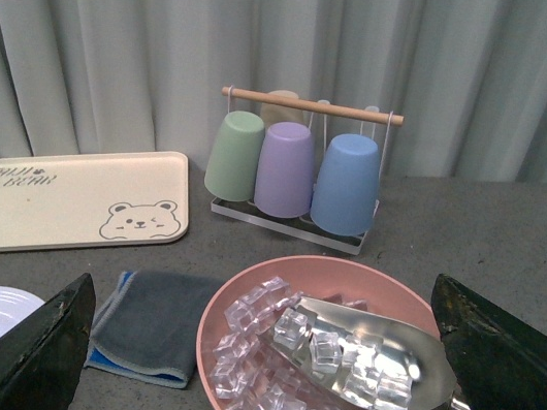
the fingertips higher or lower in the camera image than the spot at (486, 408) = higher
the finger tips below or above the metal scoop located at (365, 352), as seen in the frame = above
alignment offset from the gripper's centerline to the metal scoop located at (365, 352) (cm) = 10.3 to the right, 19.5 down
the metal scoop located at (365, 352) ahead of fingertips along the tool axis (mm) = 135
